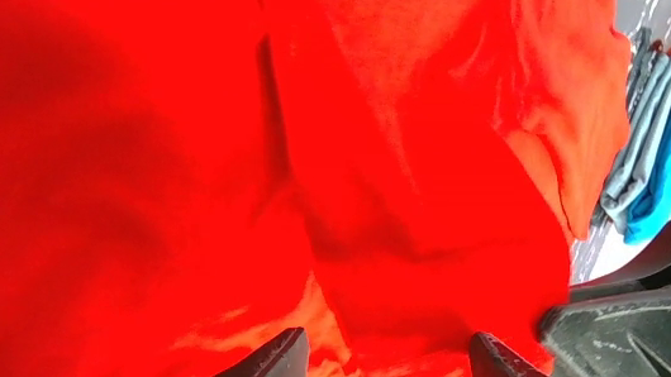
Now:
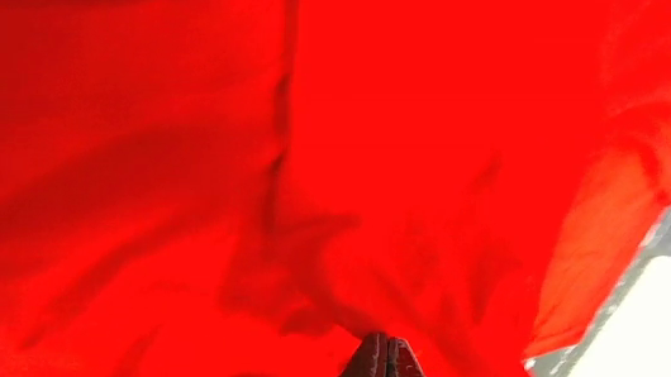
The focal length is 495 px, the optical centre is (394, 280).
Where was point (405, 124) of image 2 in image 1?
[372, 54]
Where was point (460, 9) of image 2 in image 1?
out of view
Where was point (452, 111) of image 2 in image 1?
[412, 57]
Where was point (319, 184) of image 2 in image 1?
[290, 96]
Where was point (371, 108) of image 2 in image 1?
[342, 20]
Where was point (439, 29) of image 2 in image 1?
out of view
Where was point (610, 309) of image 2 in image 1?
hidden
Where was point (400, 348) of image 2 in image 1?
on the gripper
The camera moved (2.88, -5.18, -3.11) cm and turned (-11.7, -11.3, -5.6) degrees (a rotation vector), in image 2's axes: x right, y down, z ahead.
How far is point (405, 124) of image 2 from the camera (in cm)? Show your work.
Same point in image 1: (372, 54)
Lens distortion: small
With the camera's turn undone = (372, 54) rotated by (11.7, 11.3, 5.6) degrees = (505, -84)
Parallax in y = -84 - 124 = -208 px
Pixels from centre = -84 - 280 = -364 px
Depth = (focal length · move down - pixels from centre · move ahead) / parallax = (495 · (-5.18) - (-364) · (-3.11)) / (-208) = (-2564.1 - 1132.04) / (-208) = -3696.14 / (-208) = 17.8 cm
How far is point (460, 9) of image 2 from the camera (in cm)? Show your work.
Same point in image 1: out of view, so can't triangulate
Depth by eye ≈ 16.2 cm
